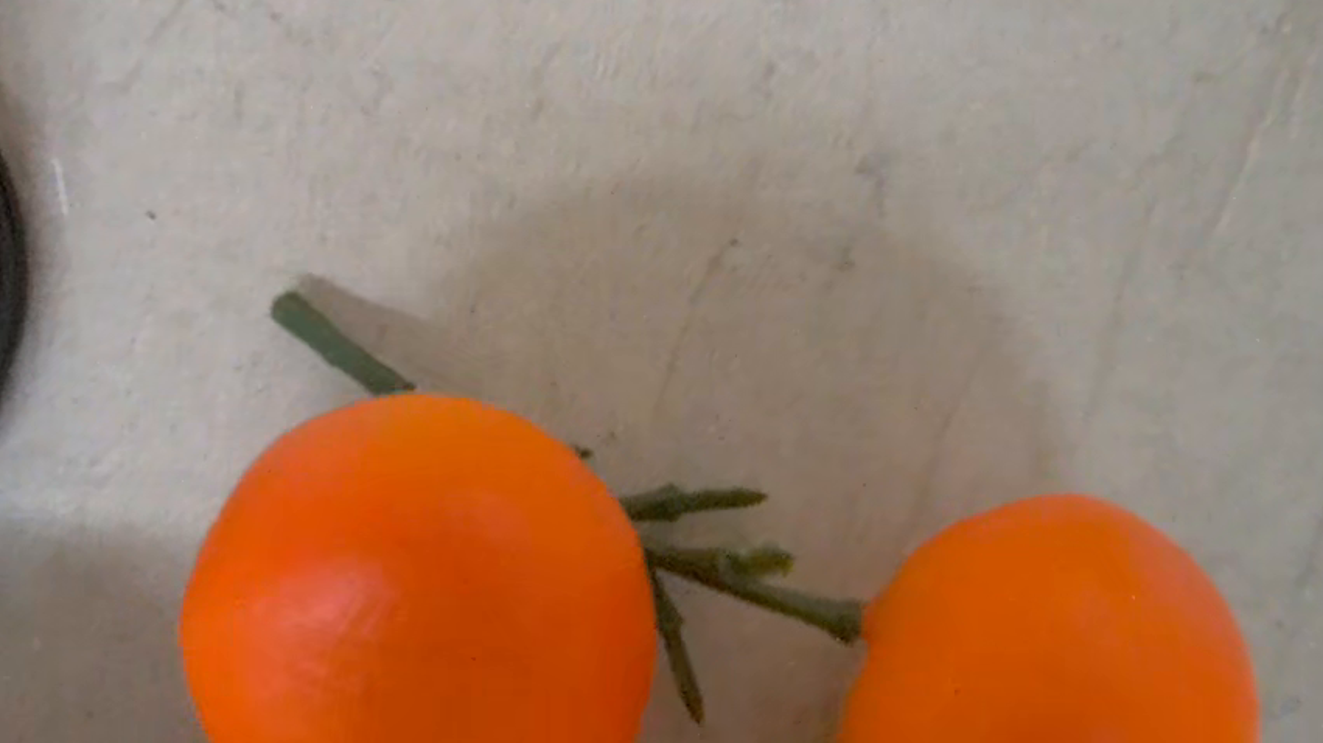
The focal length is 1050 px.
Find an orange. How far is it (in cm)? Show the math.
Location: (420, 597)
Opposite edges: (201, 553), (646, 701)
Size in the image = √((646 − 201)² + (701 − 553)²) = 469 px
Real size ≈ 4.1 cm
Distance from the camera = focal length × real size ÷ size in the image = 1050 × 4.1 ÷ 469 = 9.2 cm
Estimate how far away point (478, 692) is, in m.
0.086
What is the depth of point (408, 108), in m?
0.128
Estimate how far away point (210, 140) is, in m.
0.127
